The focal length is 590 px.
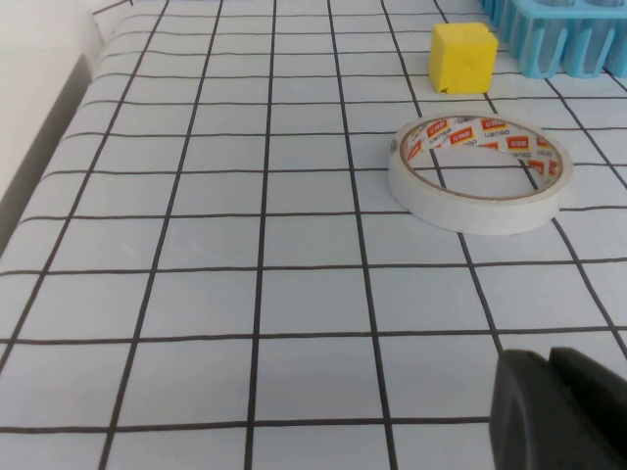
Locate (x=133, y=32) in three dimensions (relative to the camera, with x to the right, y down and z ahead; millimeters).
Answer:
(-159, -181, 522)

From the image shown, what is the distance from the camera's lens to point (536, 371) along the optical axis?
10.1cm

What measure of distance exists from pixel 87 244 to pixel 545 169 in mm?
250

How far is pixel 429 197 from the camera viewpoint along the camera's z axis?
30.2 centimetres

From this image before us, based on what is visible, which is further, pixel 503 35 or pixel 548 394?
pixel 503 35

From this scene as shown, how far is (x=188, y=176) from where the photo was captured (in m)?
0.347

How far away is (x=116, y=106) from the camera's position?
16.31 inches

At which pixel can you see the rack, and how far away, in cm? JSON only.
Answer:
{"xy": [562, 35], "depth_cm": 42.0}

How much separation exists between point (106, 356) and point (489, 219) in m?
0.188

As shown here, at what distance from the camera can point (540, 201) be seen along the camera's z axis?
29.5cm

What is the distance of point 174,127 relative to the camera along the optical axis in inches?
15.44

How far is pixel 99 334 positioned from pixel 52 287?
41mm

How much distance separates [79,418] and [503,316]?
6.91 inches

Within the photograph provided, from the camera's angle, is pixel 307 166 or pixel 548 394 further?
pixel 307 166

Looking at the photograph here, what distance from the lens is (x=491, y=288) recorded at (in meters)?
0.273

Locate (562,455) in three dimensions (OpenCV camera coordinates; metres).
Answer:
(0.031, 0.027, 0.076)

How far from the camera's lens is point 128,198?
330mm

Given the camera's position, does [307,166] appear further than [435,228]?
Yes
